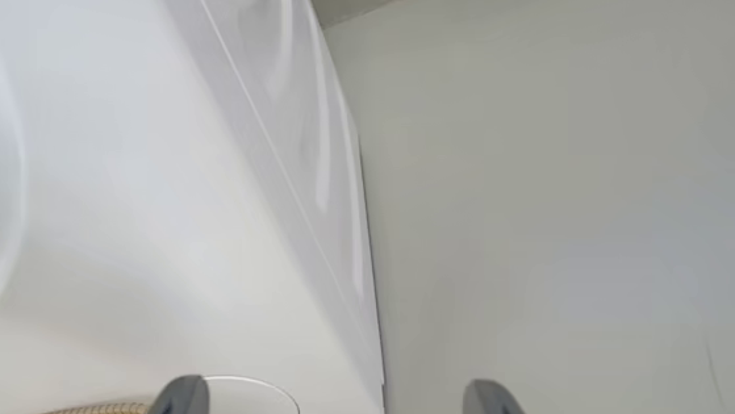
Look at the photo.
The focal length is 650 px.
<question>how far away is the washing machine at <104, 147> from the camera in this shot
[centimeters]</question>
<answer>29.9 cm</answer>
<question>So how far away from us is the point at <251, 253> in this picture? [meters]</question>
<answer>0.348 m</answer>
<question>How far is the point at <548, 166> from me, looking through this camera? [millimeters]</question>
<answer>632 mm</answer>
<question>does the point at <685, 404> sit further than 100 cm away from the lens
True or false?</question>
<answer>false</answer>
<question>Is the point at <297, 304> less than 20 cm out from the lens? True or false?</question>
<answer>false</answer>
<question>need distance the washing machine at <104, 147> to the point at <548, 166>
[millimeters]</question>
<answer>445 mm</answer>
